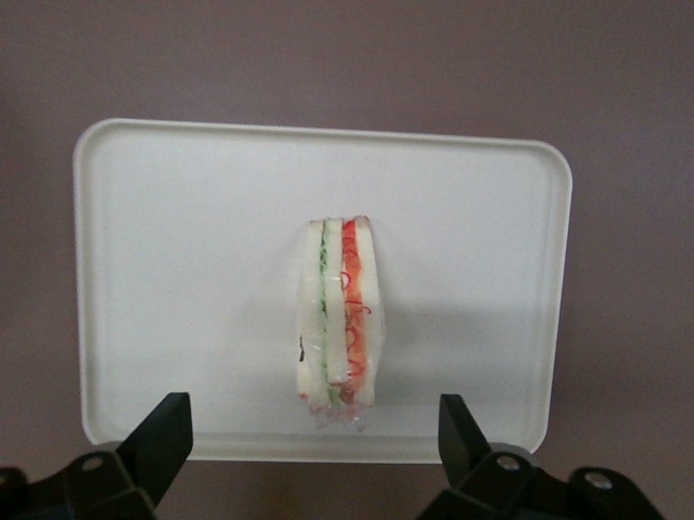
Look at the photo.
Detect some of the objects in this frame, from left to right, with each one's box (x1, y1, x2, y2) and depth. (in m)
- white tray: [74, 119, 571, 463]; 0.323 m
- wrapped sandwich: [297, 216, 385, 429]; 0.267 m

